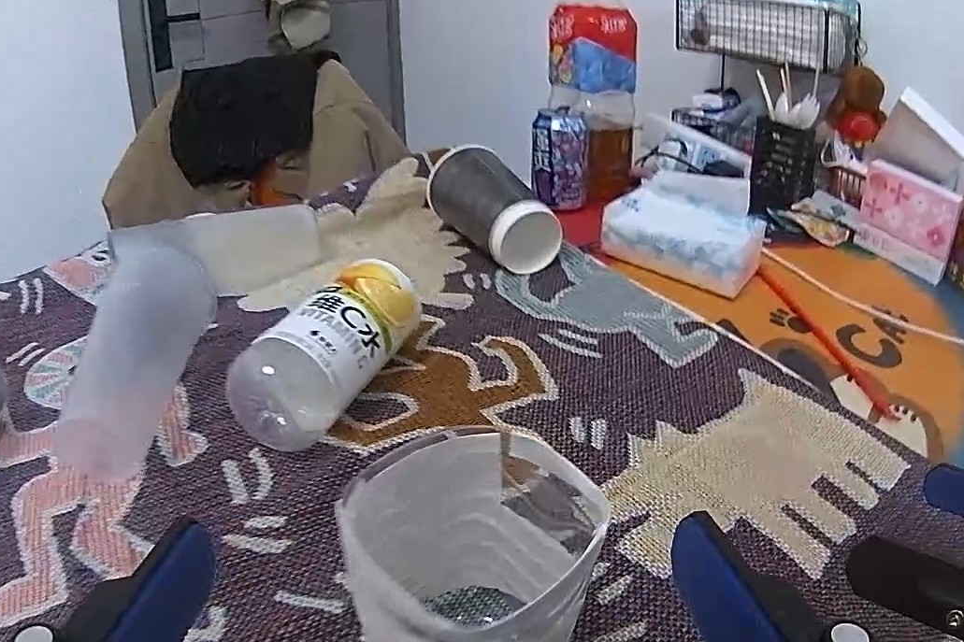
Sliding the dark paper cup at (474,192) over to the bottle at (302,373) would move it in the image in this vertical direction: down.
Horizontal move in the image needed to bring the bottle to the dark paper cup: right.
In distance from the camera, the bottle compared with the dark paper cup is closer.
